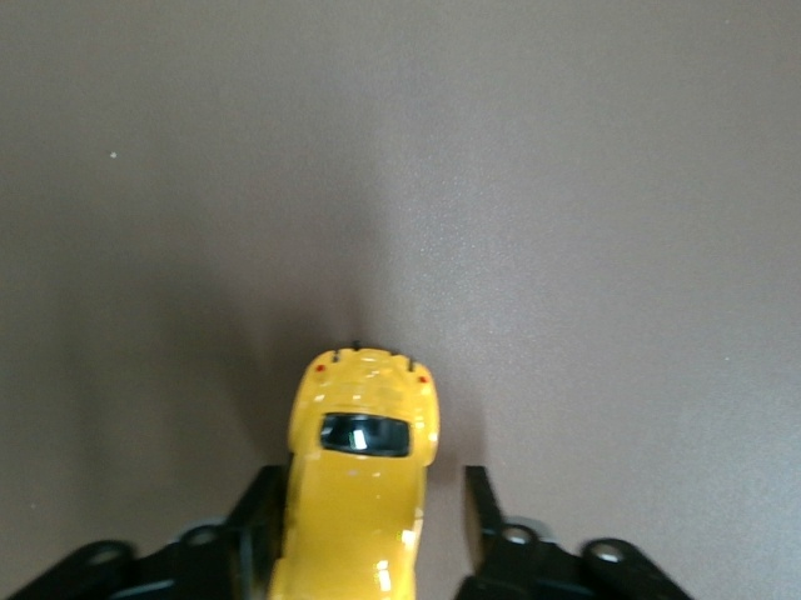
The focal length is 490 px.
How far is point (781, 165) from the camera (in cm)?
17.2
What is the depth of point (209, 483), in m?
0.163
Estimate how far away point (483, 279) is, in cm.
16.6
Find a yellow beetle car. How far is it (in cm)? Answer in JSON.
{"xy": [366, 411], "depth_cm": 13.2}
